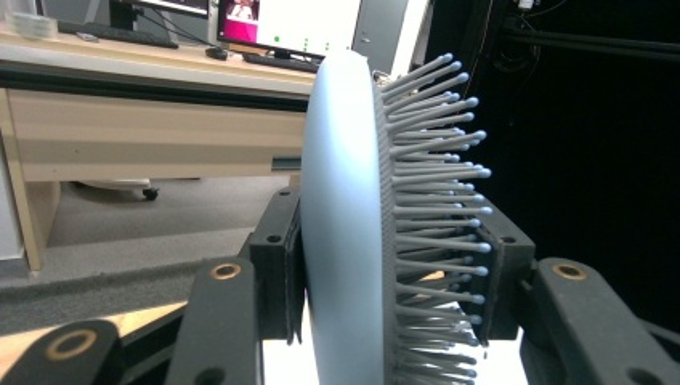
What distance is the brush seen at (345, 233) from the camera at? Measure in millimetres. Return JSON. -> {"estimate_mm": 70}
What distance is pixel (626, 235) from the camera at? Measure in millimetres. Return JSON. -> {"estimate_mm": 1010}
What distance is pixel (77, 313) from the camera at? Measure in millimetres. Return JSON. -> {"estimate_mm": 1050}
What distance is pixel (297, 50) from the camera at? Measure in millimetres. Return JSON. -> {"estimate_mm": 1567}
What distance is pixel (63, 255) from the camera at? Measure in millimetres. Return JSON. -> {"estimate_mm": 1229}
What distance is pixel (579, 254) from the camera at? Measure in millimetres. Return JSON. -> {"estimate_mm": 1133}
